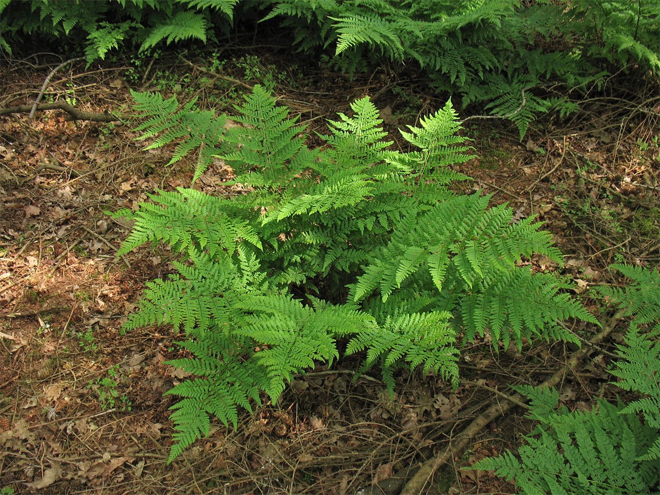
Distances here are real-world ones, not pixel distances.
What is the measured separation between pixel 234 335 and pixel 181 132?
153cm

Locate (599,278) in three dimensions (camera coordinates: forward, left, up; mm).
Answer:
(3814, -2271, -262)

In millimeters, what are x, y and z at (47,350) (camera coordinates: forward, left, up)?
(3242, 2025, -735)

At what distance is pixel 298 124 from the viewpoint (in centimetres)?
473

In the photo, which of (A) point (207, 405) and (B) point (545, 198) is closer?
(A) point (207, 405)

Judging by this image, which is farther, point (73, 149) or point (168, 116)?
point (73, 149)

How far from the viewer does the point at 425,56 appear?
183 inches

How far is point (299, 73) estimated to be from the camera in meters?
5.19

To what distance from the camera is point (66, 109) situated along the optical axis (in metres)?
4.43

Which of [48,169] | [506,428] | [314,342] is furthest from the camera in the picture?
[48,169]

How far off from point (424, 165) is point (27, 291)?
10.5 ft

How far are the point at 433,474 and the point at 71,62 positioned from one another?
517 cm

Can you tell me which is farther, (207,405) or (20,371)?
(20,371)

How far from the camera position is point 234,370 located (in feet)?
9.05

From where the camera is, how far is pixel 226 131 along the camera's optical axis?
343 centimetres

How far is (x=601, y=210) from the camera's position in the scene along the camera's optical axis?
418cm

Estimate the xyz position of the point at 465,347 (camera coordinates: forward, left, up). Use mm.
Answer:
(3469, -1040, -770)

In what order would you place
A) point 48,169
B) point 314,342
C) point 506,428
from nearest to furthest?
point 314,342
point 506,428
point 48,169

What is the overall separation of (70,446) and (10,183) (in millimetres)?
2477

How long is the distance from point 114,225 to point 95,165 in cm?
74

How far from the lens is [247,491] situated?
9.02 feet

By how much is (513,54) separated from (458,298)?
127 inches

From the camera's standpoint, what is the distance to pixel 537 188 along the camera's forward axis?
14.4ft
